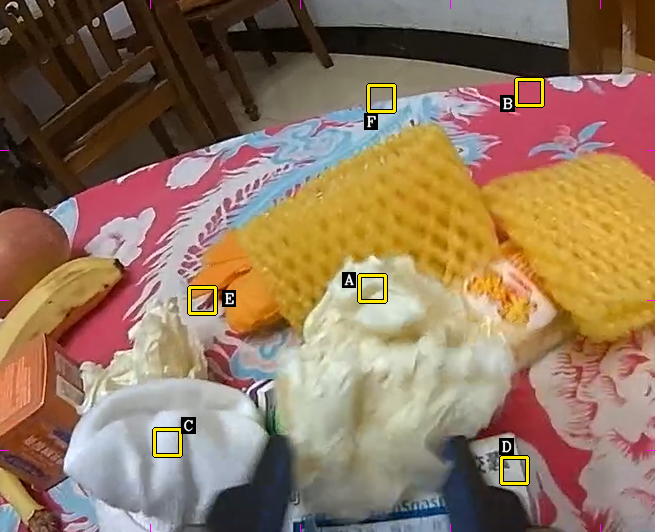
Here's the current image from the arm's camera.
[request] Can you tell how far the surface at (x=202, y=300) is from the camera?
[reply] roughly 23.1 cm
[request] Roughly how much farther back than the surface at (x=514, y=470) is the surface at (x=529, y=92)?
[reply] roughly 16.3 cm
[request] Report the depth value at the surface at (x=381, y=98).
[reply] roughly 147.0 cm
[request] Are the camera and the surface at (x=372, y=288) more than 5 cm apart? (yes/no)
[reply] yes
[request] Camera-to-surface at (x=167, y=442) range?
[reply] roughly 11.7 cm
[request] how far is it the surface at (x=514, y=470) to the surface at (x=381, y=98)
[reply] roughly 148.4 cm
